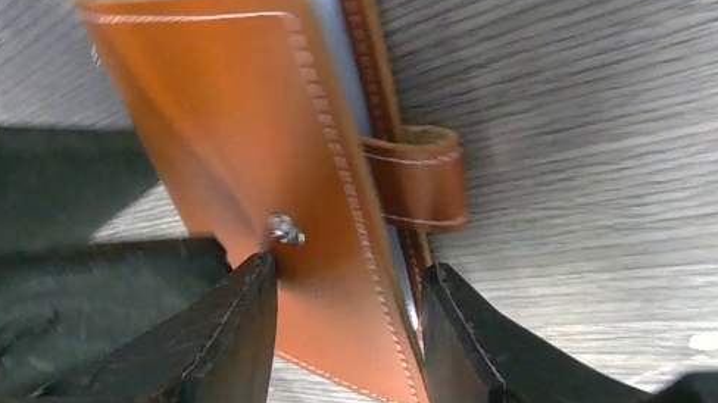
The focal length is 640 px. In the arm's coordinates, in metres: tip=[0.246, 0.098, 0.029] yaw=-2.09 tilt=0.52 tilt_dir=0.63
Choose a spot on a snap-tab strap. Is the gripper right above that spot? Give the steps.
Snap-tab strap: pixel (415, 165)
Spot straight below the gripper: (348, 268)
Error right in the image ≈ 0.017 m
Error up in the image ≈ 0.037 m
Image right, in the arm's axes = (cos(yaw), sin(yaw)) = (cos(-2.09), sin(-2.09)) = (-0.496, -0.868)
Image up, in the arm's axes = (-sin(yaw), cos(yaw)) = (0.868, -0.496)
Move = error right * image right + error up * image up = 0.017 * (-0.496, -0.868) + 0.037 * (0.868, -0.496) = (0.024, -0.033) m
New position = tip + move = (0.246, 0.098) + (0.024, -0.033) = (0.270, 0.065) m
Length of the move = sqrt(0.024^2 + (-0.033)^2) = 0.041 m
Lined up (within 0.02 m)? 0.041 >= 0.02, so no
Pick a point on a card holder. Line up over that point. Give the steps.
Card holder: pixel (239, 40)
Spot straight below the gripper: (348, 268)
Error right in the image ≈ -0.013 m
Error up in the image ≈ 0.061 m
Image right, in the arm's axes = (cos(yaw), sin(yaw)) = (cos(-2.09), sin(-2.09)) = (-0.496, -0.868)
Image up, in the arm's axes = (-sin(yaw), cos(yaw)) = (0.868, -0.496)
Move = error right * image right + error up * image up = -0.013 * (-0.496, -0.868) + 0.061 * (0.868, -0.496) = (0.059, -0.019) m
New position = tip + move = (0.246, 0.098) + (0.059, -0.019) = (0.305, 0.079) m
Length of the move = sqrt(0.059^2 + (-0.019)^2) = 0.062 m
Lined up to begin with (within 0.02 m)? 0.062 >= 0.02, so no
